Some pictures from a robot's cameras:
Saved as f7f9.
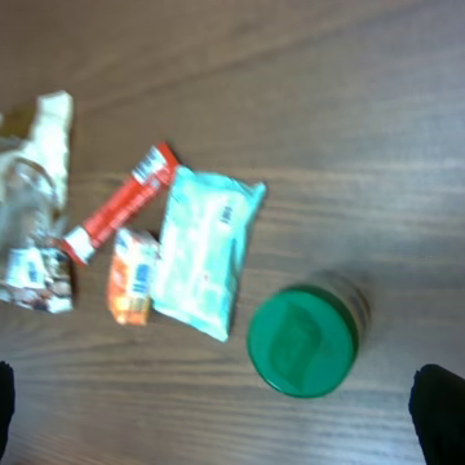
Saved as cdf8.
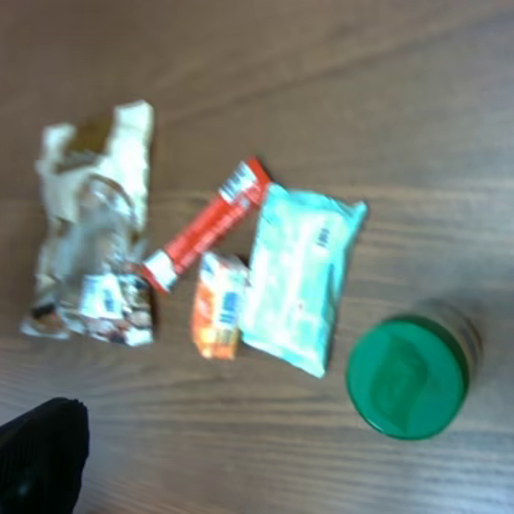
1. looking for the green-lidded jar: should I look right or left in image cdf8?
Right
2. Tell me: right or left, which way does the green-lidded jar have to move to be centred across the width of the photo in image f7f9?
Left
